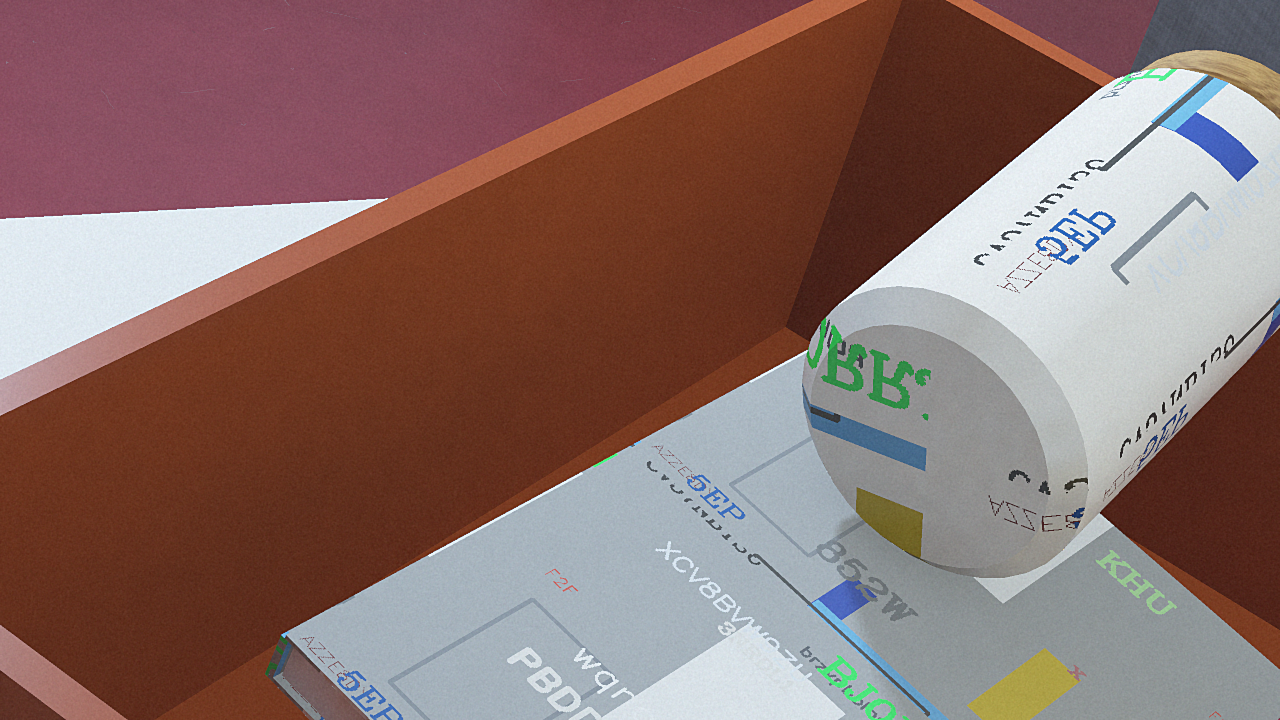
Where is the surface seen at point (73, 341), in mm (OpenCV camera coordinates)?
(-148, -5, 772)

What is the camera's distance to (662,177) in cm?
73.5

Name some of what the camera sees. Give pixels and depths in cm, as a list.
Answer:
- jar [1058, 321]: 61.3 cm

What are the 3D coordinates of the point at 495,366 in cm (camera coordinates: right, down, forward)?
(-3.5, 0.2, 71.2)

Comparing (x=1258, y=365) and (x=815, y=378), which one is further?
(x=1258, y=365)

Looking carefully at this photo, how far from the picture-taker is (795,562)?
2.095ft

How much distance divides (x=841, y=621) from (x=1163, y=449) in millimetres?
207

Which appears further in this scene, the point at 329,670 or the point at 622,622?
the point at 622,622

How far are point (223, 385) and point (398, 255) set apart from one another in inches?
2.17

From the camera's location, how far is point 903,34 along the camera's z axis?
2.659ft

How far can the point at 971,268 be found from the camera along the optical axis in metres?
0.620

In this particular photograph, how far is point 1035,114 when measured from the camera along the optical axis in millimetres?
795

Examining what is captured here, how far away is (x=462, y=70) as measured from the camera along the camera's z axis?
8.340ft

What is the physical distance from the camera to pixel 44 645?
1.969 ft

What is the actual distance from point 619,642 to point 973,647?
0.085 meters

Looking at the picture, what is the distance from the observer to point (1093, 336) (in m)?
0.616

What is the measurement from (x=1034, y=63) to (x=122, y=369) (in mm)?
313

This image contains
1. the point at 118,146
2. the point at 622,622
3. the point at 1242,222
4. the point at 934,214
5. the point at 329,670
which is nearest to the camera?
the point at 329,670
